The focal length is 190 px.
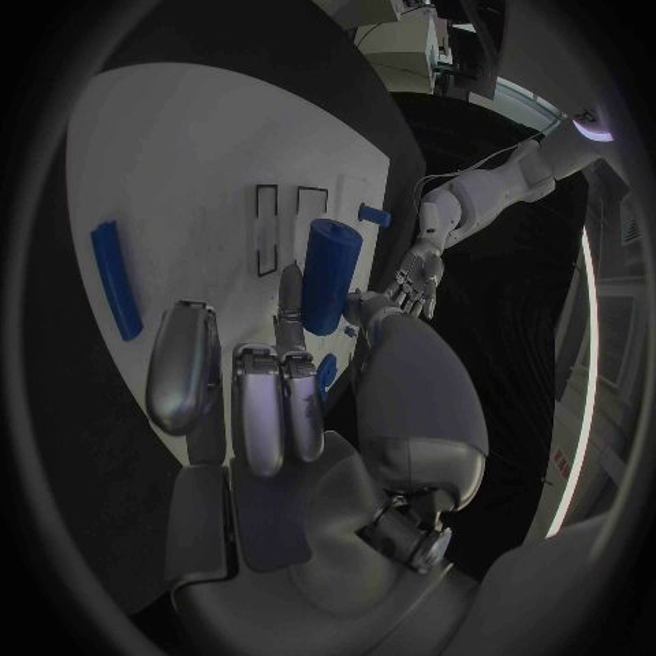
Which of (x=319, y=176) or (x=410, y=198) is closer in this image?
(x=319, y=176)

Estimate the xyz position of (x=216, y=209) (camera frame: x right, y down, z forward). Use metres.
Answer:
(-0.071, -0.061, 0.100)

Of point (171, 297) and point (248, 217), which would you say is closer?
point (171, 297)

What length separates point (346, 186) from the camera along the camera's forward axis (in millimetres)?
197

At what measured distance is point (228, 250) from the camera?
11.8 centimetres

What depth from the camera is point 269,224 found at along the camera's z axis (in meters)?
0.128

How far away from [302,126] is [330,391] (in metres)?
0.390

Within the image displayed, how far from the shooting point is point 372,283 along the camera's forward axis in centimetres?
38.8

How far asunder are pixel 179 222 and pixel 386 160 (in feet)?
1.051

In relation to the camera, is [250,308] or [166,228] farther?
[250,308]

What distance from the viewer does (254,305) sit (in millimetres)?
156

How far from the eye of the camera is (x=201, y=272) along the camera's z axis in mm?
106

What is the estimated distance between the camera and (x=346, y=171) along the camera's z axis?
0.192 meters

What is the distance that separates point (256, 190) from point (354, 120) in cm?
16.2

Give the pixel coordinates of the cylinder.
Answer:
(328, 274)

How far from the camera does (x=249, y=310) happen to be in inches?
6.01

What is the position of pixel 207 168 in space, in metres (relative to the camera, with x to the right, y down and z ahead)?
(-0.072, -0.077, 0.084)

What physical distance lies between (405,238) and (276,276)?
1.643ft
